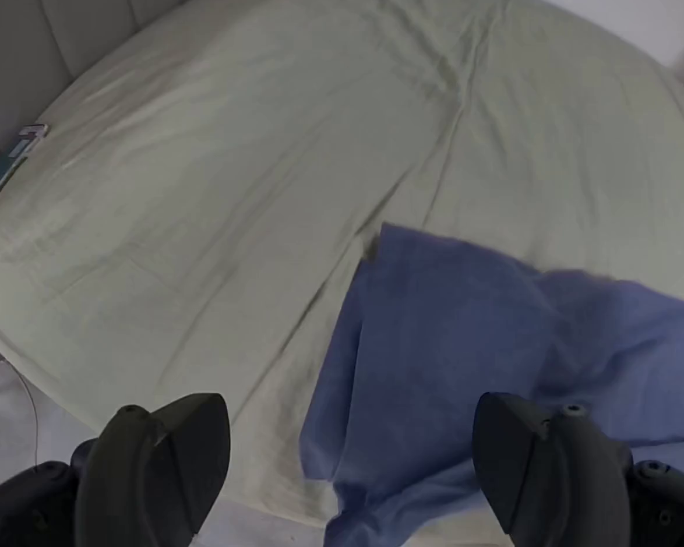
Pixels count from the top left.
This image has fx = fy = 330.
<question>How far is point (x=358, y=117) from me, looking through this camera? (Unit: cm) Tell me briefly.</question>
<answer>The range from the camera to point (x=358, y=117) is 28 cm.</answer>
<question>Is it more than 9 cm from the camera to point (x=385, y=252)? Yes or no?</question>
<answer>yes</answer>
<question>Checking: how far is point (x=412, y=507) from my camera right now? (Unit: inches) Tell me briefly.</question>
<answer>Point (x=412, y=507) lies at roughly 5 in from the camera.</answer>
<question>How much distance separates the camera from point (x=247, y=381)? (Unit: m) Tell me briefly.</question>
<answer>The distance from the camera to point (x=247, y=381) is 0.17 m.</answer>
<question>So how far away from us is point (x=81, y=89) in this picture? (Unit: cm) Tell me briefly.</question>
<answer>The estimated depth of point (x=81, y=89) from the camera is 32 cm.</answer>
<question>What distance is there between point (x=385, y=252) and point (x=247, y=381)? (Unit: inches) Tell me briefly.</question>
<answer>The Euclidean distance from point (x=385, y=252) to point (x=247, y=381) measures 4 in.</answer>
